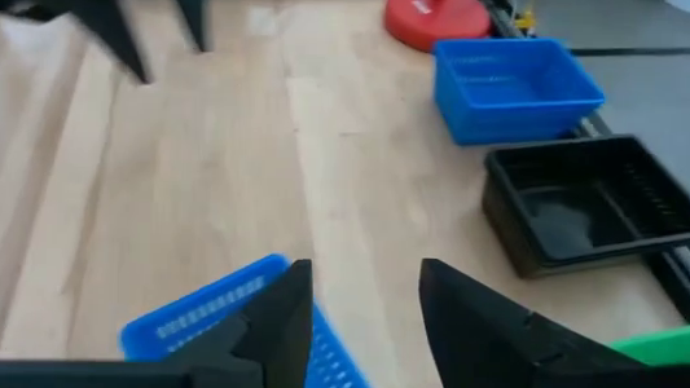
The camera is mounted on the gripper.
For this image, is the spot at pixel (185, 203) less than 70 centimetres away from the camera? yes
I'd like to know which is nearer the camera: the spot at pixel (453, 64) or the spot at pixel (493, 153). the spot at pixel (493, 153)
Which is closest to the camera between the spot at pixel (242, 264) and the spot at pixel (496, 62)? the spot at pixel (242, 264)
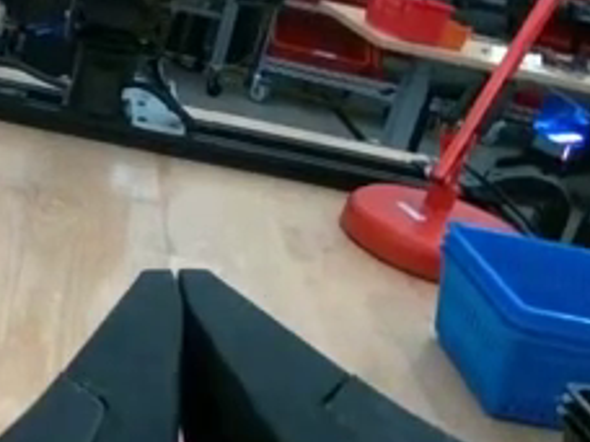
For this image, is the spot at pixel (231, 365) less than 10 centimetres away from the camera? yes
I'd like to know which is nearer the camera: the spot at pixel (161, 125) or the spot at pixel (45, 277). the spot at pixel (45, 277)
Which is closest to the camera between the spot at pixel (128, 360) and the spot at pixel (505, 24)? the spot at pixel (128, 360)
